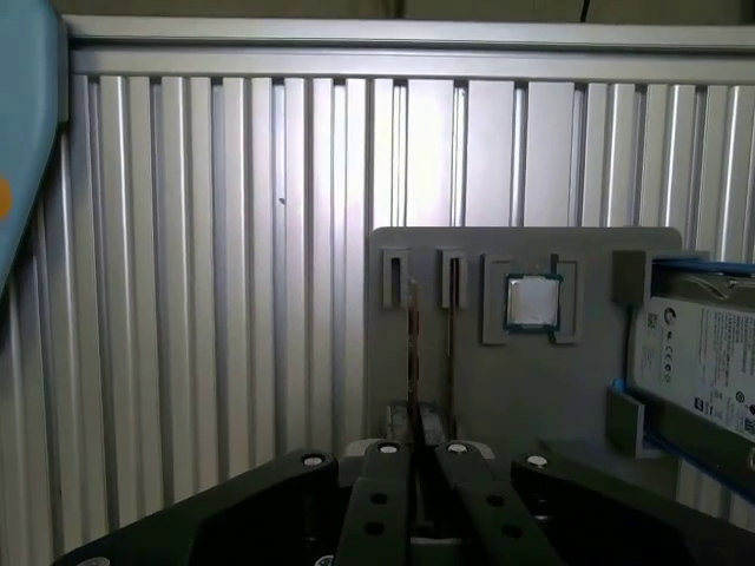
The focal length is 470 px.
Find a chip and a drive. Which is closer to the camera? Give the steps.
Chip: pixel (533, 302), depth: about 29.3 cm
Drive: pixel (696, 355), depth: about 24.1 cm
Comparison: 24.1 < 29.3
Closer to the camera: drive
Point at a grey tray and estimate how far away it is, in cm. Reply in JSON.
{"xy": [507, 390], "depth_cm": 31.0}
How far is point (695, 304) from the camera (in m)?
0.242
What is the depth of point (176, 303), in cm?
31.1
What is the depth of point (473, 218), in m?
0.306
